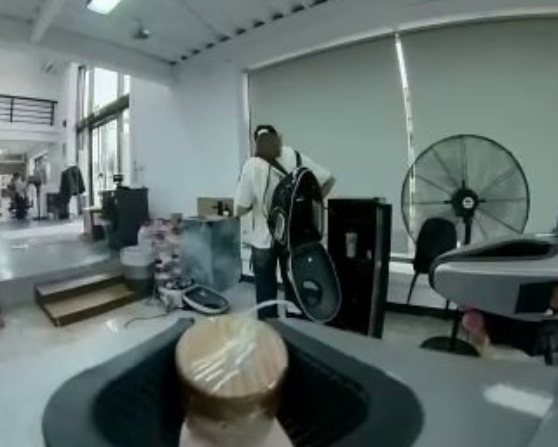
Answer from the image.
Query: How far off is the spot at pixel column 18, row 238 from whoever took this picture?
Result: ~309.2 centimetres
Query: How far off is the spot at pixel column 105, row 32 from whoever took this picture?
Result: ~191.3 centimetres
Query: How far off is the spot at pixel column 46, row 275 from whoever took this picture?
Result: ~200.2 centimetres
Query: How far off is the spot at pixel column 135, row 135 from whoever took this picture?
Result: ~366.9 centimetres
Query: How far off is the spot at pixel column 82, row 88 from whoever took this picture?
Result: ~481.6 centimetres
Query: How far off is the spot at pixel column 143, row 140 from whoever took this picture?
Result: ~359.4 centimetres
